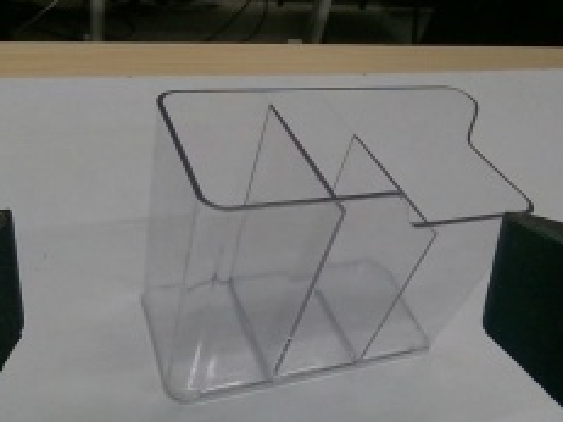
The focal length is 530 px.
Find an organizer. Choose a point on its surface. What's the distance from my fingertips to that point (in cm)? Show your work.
Where the fingertips would meet: pixel (267, 259), depth ≈ 11.2 cm
Organizer: pixel (300, 284), depth ≈ 17.7 cm
Forward = object depth - fingertip depth = 17.7 - 11.2 = 6.5 cm
Right of the fingertips ≈ 1.7 cm
Down from the fingertips ≈ 1.2 cm
Total distance = sqrt(forward^2 + right^2 + down^2) = sqrt(6.5^2 + 1.7^2 + 1.2^2) = 6.8 cm
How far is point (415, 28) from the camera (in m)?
2.10
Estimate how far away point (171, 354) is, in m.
0.20
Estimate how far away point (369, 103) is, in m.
0.21
